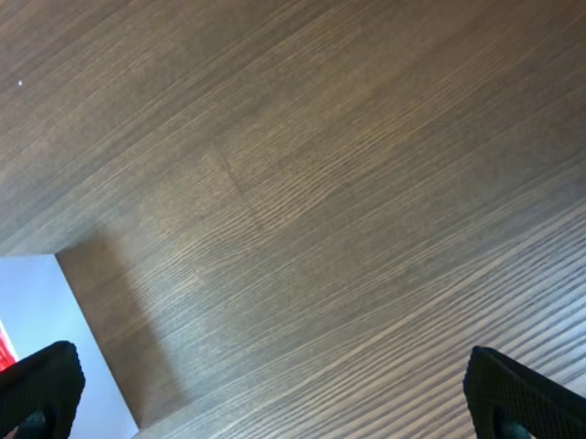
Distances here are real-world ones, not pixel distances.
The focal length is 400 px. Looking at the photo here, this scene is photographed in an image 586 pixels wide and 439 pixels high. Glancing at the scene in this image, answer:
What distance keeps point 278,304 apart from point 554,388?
11.33 inches

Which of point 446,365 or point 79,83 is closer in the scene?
point 446,365

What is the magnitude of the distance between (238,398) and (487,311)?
0.225 m

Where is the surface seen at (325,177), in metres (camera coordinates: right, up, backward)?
(0.028, 0.037, -0.351)

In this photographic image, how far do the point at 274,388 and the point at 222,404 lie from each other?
1.97 inches

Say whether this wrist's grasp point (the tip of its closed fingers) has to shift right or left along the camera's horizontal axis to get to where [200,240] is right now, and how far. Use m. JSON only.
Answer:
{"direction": "left", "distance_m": 0.080}

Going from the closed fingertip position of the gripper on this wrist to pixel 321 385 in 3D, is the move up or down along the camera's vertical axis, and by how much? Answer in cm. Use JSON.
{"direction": "down", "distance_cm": 10.9}

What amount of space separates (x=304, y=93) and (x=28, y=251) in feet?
1.031

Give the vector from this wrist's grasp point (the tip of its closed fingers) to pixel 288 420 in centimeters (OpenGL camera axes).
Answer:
(0.1, -14.1, -25.1)

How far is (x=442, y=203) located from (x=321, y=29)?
187 mm

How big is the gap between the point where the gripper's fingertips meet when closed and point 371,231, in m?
0.261

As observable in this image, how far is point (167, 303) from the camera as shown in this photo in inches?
14.30

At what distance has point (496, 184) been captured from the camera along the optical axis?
33.4 centimetres

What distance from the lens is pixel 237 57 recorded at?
1.200 feet

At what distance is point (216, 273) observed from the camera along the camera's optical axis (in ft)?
1.178

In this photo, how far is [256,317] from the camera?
1.156 ft

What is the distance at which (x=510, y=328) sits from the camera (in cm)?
32.7

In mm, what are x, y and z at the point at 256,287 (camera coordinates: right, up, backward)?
(-33, -61, -354)

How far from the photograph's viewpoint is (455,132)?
33.9 centimetres

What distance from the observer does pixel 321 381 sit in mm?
344

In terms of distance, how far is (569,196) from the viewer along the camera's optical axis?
32.6 cm

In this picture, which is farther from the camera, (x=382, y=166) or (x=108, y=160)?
(x=108, y=160)

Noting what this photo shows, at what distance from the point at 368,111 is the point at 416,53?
6.5cm

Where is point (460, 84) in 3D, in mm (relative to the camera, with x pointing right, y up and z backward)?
(142, 114, -341)
